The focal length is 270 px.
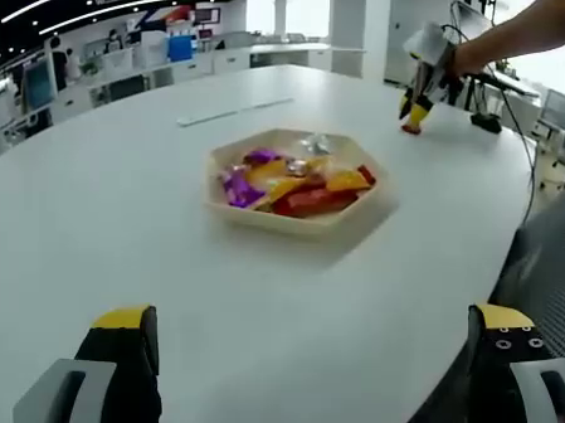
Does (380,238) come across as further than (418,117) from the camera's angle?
No

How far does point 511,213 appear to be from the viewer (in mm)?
258

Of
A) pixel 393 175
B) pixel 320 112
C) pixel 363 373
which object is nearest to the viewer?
pixel 363 373

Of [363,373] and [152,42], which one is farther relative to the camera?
[152,42]

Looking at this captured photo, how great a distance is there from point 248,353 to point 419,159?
0.368 meters

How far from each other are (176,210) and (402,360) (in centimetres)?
26.5

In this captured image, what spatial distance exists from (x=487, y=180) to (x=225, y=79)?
93.4 centimetres

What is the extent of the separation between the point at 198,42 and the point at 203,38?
27.9cm

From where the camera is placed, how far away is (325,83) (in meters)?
0.833

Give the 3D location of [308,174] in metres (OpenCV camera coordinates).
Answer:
(0.029, -0.041, 0.291)

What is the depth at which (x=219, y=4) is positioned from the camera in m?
5.167

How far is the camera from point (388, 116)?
547 millimetres

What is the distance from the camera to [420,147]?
16.18 inches

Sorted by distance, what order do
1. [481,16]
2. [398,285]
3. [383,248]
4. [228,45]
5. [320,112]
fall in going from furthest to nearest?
[228,45]
[481,16]
[320,112]
[383,248]
[398,285]

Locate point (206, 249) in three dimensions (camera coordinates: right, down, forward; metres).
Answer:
(-0.071, 0.036, 0.241)

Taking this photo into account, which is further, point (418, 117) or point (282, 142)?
point (418, 117)

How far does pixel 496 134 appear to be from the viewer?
502 mm

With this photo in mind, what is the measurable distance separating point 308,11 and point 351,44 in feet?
5.857

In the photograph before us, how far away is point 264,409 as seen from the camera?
0.423 ft

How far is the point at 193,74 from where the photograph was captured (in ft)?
6.976

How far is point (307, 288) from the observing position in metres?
0.203

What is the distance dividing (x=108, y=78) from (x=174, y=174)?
224.0 centimetres

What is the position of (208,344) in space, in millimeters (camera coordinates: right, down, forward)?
(-54, 93, 166)
